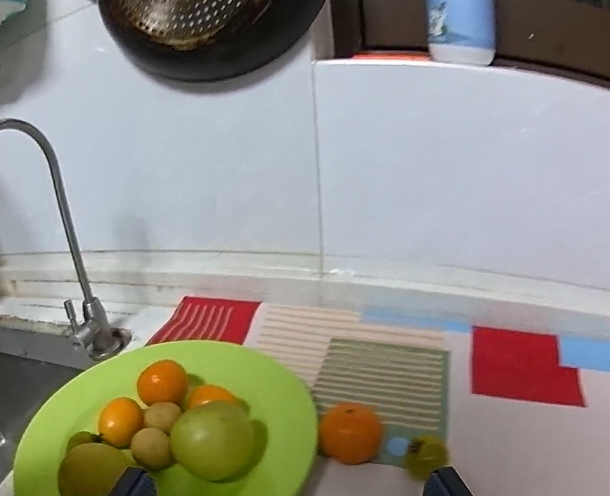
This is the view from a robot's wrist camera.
Could you estimate how far the spot at pixel (x=149, y=163) is from the camera? I need it in cm.
It's roughly 43.5 cm from the lens.
what's the real distance the spot at pixel (x=377, y=402) to the spot at pixel (x=149, y=163)
I need it in cm.
32.8 cm
Could you check if the spot at pixel (x=447, y=255) is closer to the camera than 18 cm? (Y/N)
N
